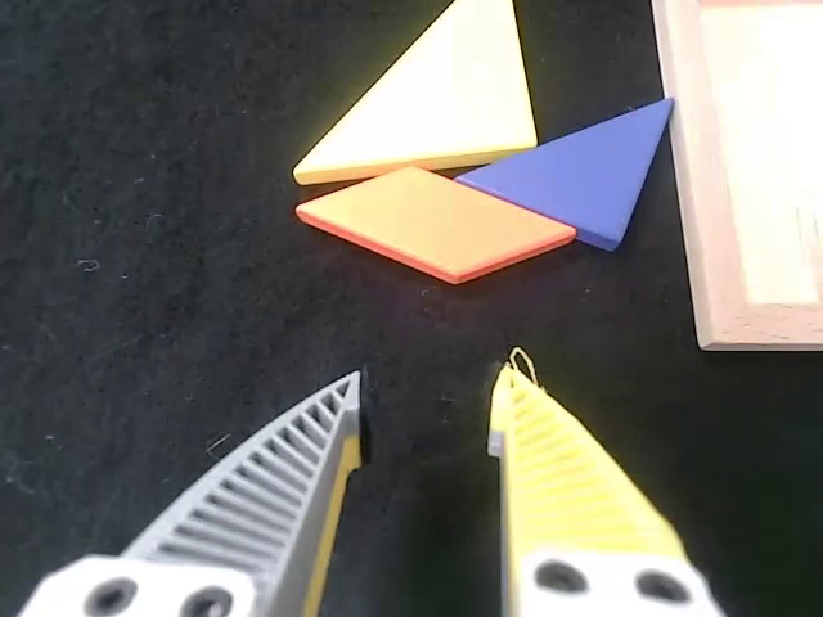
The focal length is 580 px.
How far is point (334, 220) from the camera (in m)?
0.158
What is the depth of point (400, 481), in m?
0.145
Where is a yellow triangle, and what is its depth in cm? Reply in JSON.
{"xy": [437, 104], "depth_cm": 16.7}
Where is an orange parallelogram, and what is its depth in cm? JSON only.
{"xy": [432, 221], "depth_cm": 15.6}
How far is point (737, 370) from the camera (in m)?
0.146
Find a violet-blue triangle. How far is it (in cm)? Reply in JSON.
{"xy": [584, 174], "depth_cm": 15.9}
